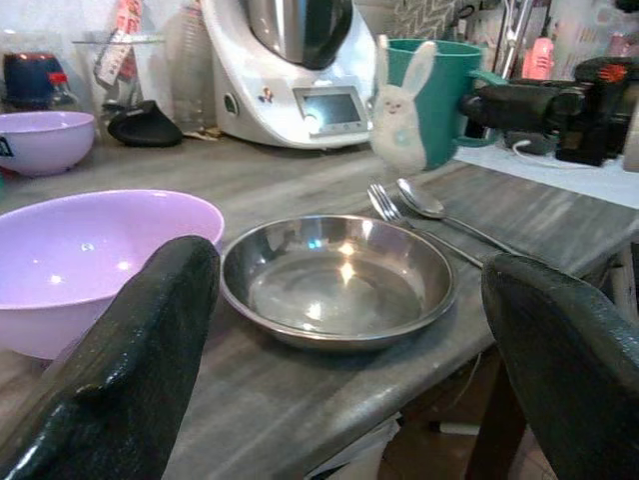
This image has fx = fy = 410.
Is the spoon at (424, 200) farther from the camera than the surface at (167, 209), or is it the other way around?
The spoon at (424, 200) is farther.
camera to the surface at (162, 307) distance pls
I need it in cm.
Close to 6.7cm.
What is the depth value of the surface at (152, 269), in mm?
Depth: 77mm.
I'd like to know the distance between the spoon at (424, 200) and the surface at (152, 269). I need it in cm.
Close to 37.8cm.
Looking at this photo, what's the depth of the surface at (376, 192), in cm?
Its depth is about 43.2cm.
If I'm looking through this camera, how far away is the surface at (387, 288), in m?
Close to 0.293m.
